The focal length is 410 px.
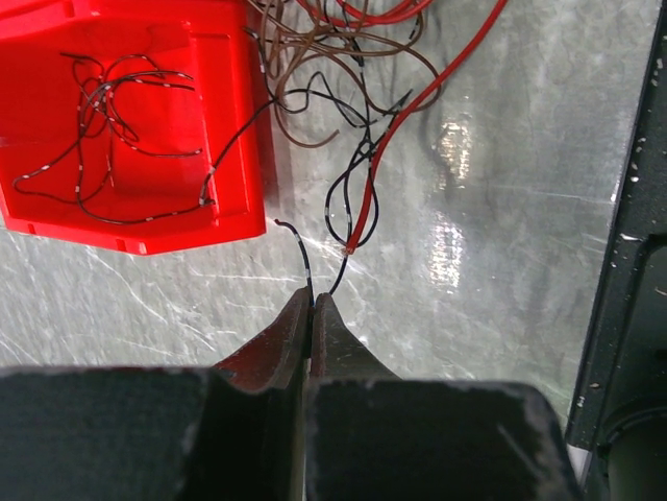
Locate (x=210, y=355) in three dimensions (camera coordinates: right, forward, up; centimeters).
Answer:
(-10.2, 33.9, -8.5)

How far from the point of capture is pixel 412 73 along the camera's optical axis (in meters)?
0.20

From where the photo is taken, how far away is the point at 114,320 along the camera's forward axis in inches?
15.54

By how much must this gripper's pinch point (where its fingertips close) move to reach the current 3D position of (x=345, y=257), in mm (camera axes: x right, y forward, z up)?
(14, 90, 15)

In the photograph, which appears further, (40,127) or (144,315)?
(144,315)

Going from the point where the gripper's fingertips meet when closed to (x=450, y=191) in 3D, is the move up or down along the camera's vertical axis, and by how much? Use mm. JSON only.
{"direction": "up", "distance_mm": 49}

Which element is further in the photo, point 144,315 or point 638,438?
point 144,315

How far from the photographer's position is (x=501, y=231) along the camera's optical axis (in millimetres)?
200

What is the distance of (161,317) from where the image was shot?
1.169 feet

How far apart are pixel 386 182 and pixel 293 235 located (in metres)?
0.07

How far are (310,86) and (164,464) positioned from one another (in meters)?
0.22

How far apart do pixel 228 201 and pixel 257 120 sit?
0.06 meters

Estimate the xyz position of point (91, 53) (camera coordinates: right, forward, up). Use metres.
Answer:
(-0.155, 0.260, 0.129)

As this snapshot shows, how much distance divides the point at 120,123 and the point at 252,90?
0.13 meters

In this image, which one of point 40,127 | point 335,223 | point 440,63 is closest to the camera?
point 440,63

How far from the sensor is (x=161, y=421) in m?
0.03

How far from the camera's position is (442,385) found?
0.03 meters

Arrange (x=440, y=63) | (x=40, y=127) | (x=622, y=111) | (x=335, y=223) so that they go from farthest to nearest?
(x=40, y=127) → (x=335, y=223) → (x=440, y=63) → (x=622, y=111)

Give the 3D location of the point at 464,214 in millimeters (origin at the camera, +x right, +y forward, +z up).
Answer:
(67, 206, 20)

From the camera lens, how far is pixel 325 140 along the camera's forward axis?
0.23 m

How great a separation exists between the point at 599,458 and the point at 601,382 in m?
0.04

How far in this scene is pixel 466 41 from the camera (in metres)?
0.18

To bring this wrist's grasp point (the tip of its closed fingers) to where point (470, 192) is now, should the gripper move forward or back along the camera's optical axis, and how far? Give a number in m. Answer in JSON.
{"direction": "forward", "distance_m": 0.052}

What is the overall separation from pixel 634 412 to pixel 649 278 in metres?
0.06

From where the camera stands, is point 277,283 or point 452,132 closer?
point 452,132

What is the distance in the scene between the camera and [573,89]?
169 millimetres

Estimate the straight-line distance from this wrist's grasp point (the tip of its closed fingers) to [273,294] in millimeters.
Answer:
140
